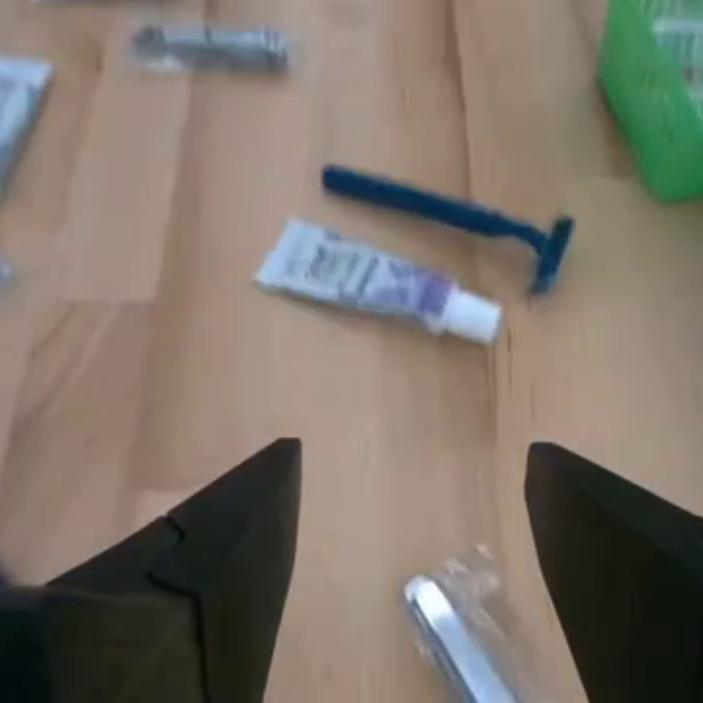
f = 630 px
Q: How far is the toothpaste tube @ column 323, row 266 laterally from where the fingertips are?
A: left: 0.030 m
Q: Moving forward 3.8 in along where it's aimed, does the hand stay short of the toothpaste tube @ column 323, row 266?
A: yes
